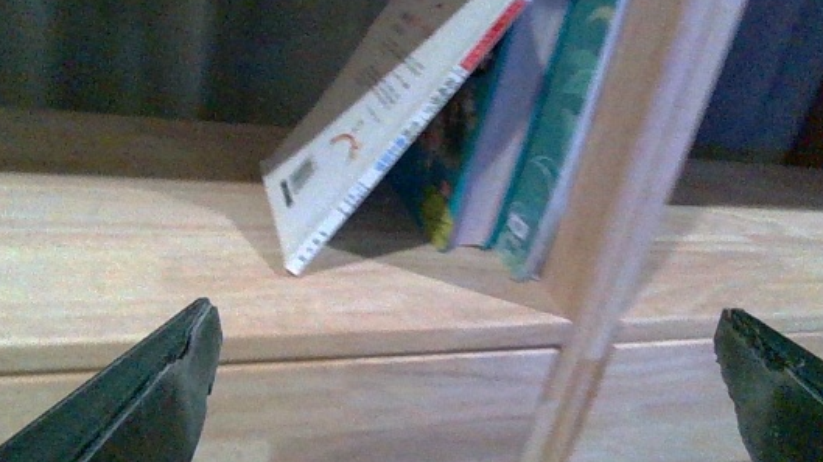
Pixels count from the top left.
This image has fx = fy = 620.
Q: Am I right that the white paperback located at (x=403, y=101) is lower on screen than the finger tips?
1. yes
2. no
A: 2
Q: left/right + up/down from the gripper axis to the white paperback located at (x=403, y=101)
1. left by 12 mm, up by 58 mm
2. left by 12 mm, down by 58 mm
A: 2
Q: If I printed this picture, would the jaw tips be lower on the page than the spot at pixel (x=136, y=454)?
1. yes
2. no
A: 2
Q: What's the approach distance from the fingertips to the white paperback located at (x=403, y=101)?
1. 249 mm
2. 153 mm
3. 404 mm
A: 1
